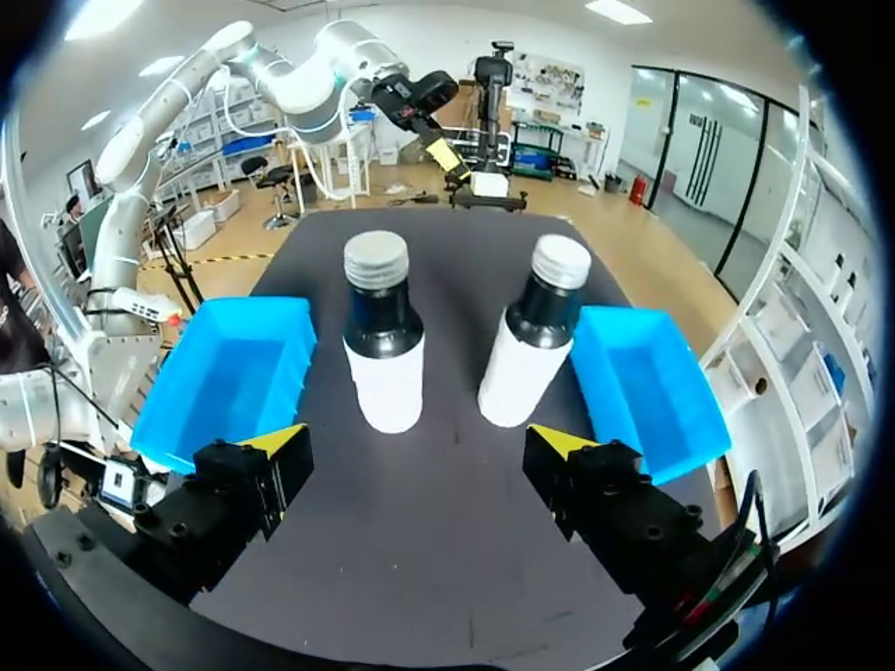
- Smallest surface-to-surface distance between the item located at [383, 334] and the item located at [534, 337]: 6.0 cm
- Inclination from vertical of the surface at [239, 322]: 6 degrees
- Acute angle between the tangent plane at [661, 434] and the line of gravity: 88 degrees
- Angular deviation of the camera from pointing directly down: 43 degrees
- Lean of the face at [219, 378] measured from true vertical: 88 degrees
